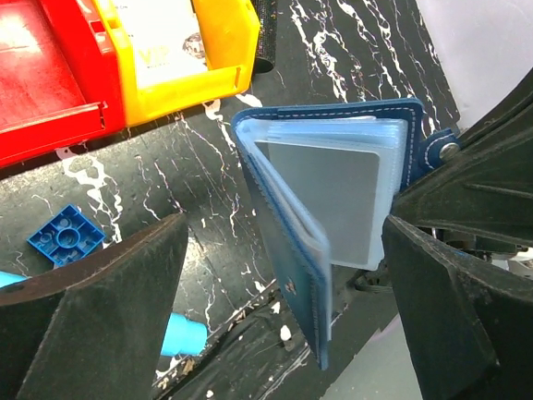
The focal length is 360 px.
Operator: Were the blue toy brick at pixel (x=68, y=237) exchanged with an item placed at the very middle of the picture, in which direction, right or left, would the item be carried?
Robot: left
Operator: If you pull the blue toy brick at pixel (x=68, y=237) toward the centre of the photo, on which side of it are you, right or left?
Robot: right
